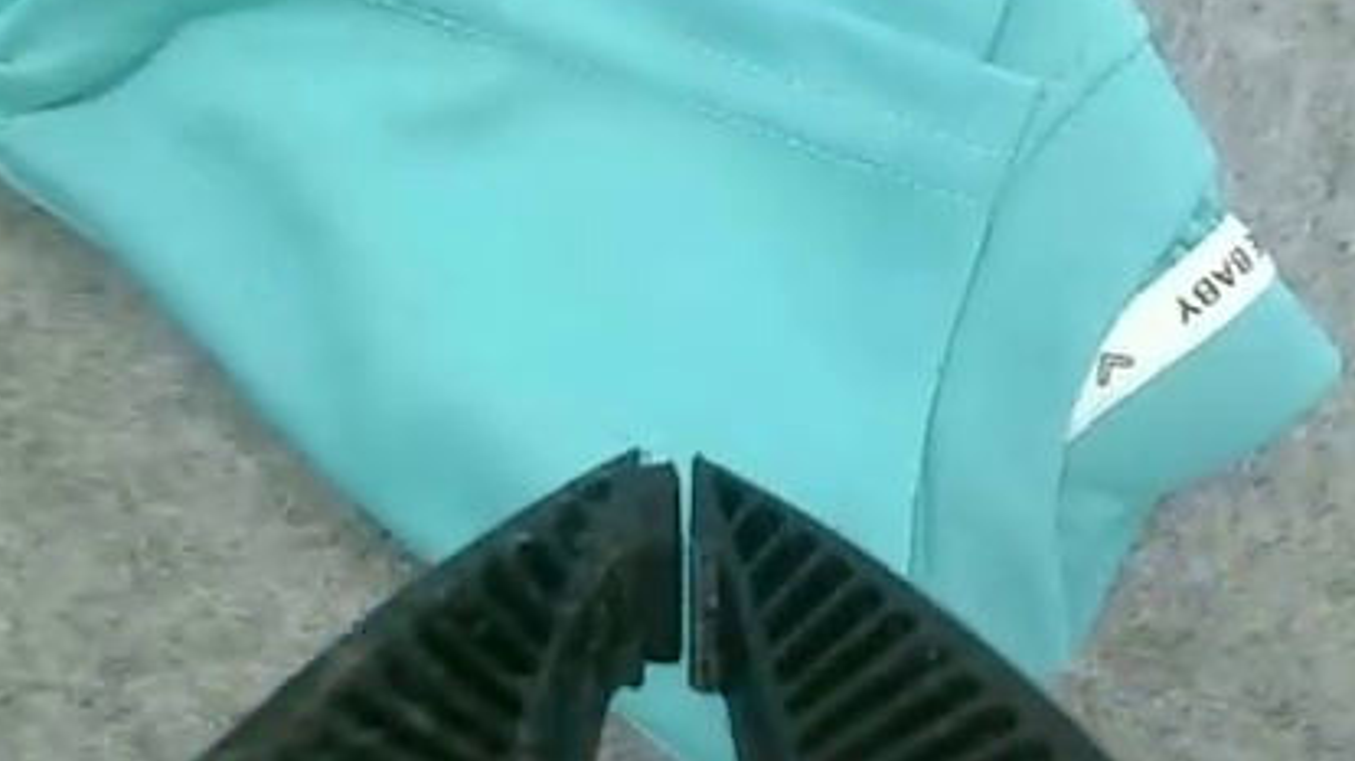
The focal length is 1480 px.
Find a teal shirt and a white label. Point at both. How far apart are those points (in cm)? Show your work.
Teal shirt: pixel (556, 27), depth: about 18.3 cm
White label: pixel (1173, 321), depth: about 19.2 cm
Offset across the image: about 8.7 cm
Depth offset = 19.2 - 18.3 = 0.9 cm
Straight-line distance = sqrt(offset across the image^2 + depth offset^2) = sqrt(8.7^2 + 0.9^2) = 8.7 cm
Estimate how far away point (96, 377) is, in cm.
18.2
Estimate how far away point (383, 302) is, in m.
0.177
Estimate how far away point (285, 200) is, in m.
0.175
